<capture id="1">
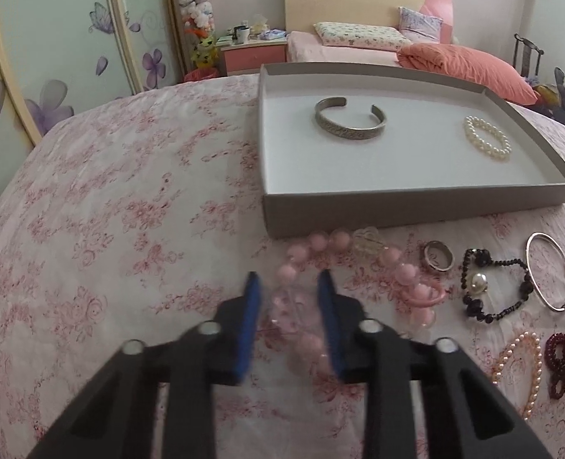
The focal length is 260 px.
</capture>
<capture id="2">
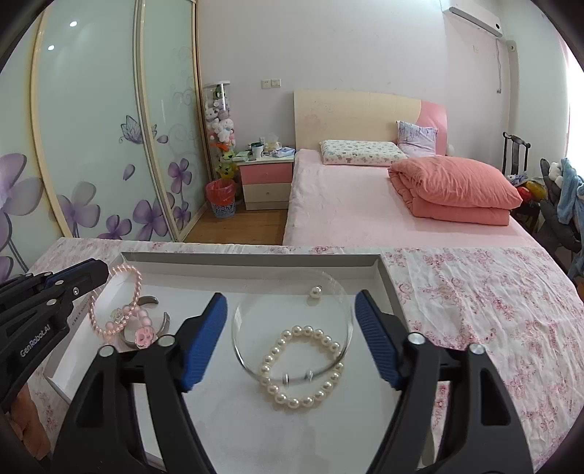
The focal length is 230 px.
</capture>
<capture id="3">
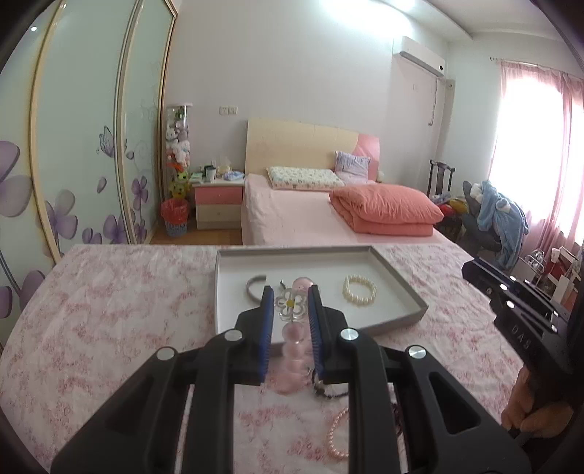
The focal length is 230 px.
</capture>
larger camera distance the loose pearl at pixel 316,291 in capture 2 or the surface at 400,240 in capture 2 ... the surface at 400,240 in capture 2
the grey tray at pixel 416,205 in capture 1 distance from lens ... 12.8 centimetres
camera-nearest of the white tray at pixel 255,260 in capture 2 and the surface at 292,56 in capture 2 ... the white tray at pixel 255,260 in capture 2
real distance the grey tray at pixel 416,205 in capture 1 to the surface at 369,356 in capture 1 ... 9.3 centimetres
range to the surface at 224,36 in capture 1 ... 156.9 centimetres
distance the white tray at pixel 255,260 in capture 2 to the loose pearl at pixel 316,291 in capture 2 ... 7.0 centimetres
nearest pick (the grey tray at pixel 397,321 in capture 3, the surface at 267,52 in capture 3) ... the grey tray at pixel 397,321 in capture 3
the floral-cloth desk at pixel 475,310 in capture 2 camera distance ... 17.8 centimetres
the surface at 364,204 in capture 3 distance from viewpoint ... 124.0 centimetres
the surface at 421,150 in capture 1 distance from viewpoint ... 19.2 centimetres
